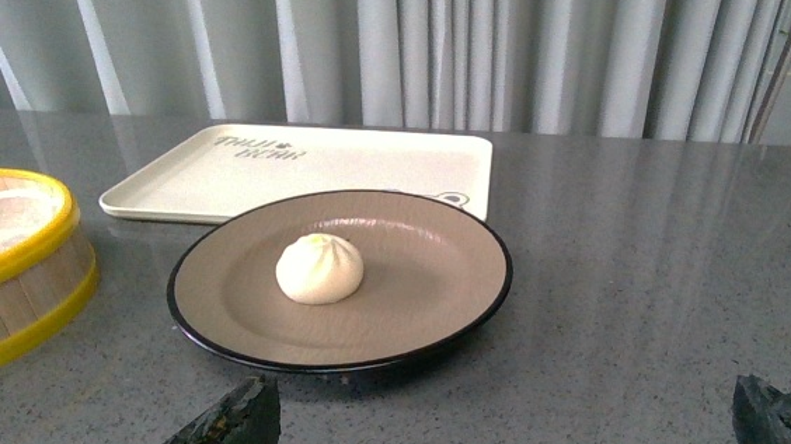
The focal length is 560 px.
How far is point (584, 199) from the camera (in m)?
0.596
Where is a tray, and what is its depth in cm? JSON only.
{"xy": [232, 168], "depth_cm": 65.0}
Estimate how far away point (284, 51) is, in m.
0.755
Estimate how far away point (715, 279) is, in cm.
45.8
